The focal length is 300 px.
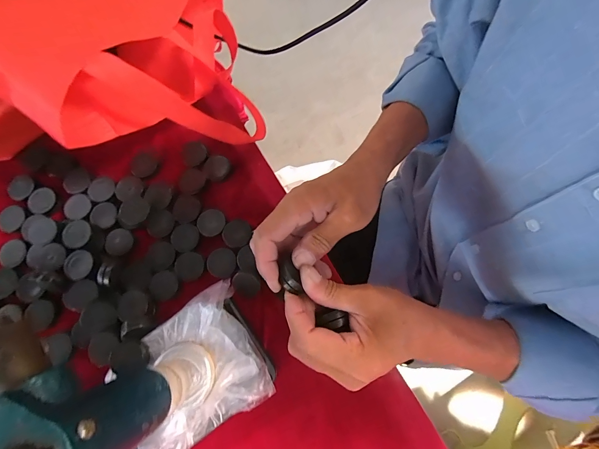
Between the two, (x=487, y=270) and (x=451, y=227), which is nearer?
(x=487, y=270)

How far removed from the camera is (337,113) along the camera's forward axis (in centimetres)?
119.7

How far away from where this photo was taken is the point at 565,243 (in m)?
0.225

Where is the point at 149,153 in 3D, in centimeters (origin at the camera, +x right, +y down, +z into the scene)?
(-18.9, -8.9, 37.6)

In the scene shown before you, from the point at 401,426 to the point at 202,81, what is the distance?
441 millimetres

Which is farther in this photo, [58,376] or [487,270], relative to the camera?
[487,270]

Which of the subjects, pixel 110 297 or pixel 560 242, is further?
pixel 110 297

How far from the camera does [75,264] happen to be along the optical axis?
0.326 metres

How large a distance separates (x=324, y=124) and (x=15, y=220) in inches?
41.10

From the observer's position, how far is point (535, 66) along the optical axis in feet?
0.698

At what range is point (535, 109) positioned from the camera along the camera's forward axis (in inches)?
8.62

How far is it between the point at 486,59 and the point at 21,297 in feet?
1.718

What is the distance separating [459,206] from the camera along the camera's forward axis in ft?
1.115

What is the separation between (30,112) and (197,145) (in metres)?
0.159

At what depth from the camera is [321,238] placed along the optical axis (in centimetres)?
24.4

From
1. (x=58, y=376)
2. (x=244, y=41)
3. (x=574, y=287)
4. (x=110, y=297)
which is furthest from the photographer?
(x=244, y=41)

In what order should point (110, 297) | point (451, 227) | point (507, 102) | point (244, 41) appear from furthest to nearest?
point (244, 41)
point (451, 227)
point (110, 297)
point (507, 102)

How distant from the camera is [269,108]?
1305mm

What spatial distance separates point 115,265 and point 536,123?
0.412m

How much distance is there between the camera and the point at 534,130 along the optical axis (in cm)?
22.3

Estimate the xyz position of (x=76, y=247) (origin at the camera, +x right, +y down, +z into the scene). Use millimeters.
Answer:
(-249, 26, 333)

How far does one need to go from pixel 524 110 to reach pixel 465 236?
156 millimetres

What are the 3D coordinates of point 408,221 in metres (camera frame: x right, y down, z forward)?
(0.160, -0.005, 0.441)
